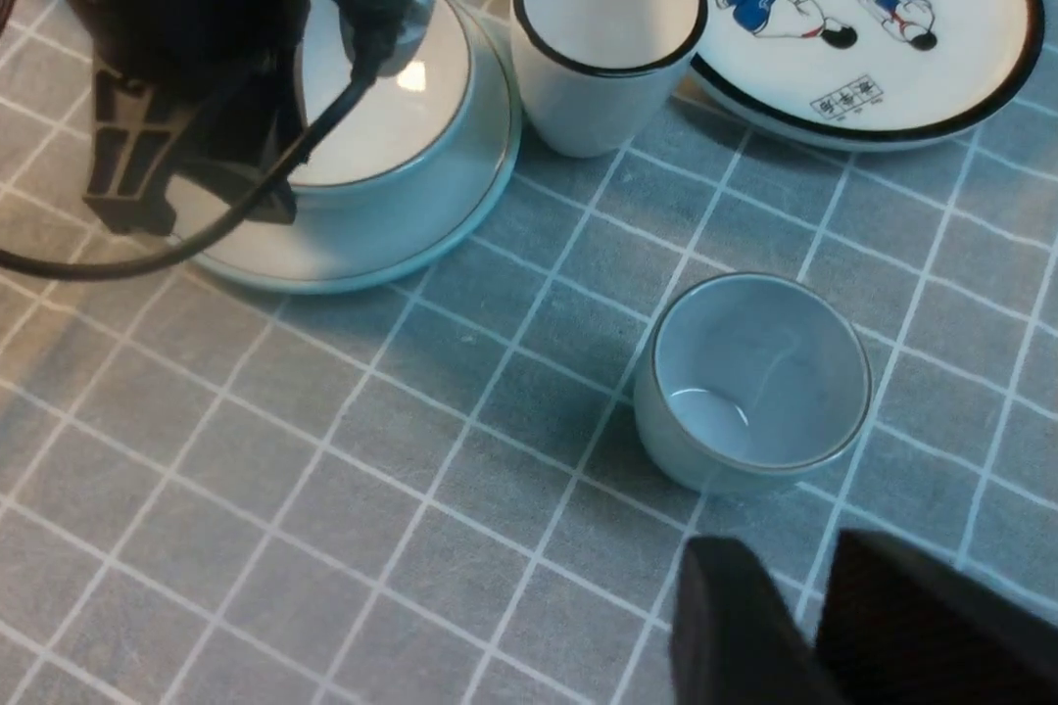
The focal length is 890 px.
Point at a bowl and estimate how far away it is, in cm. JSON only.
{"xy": [754, 368], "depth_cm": 35.2}
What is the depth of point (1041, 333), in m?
0.39
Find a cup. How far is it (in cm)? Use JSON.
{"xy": [601, 52], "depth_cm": 35.6}
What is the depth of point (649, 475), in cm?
36.2
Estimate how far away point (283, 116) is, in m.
0.31
